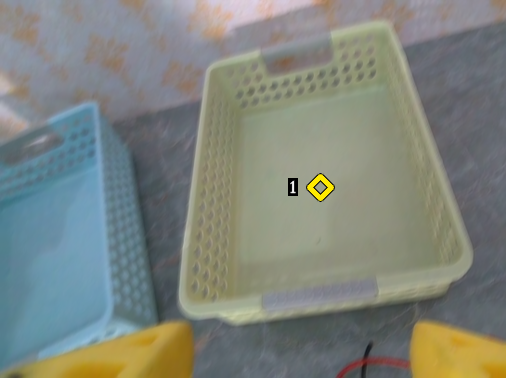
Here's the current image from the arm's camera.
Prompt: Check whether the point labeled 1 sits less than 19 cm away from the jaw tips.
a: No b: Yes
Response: a

